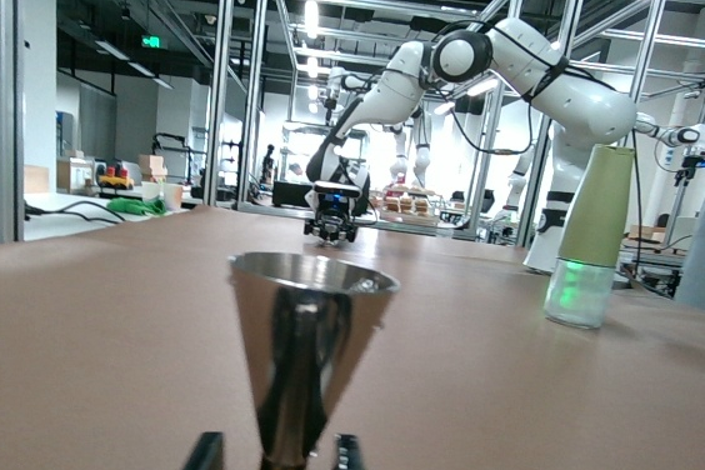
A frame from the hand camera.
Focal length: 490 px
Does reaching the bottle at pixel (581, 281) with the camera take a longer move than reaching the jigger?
yes
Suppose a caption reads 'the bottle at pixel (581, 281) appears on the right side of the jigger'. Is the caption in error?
no
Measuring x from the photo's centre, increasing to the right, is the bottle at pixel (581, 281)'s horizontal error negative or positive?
positive
